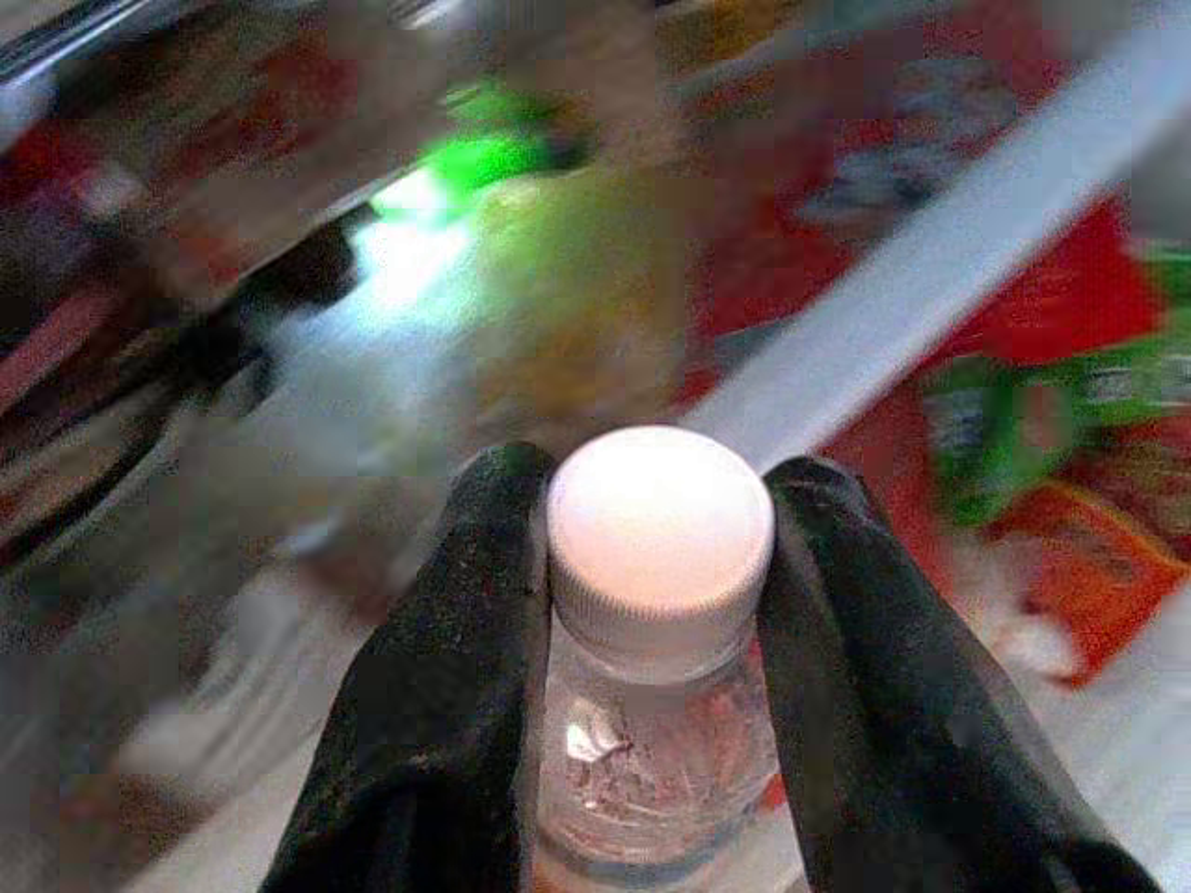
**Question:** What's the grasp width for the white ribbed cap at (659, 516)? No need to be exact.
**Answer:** My estimate is 1 in.

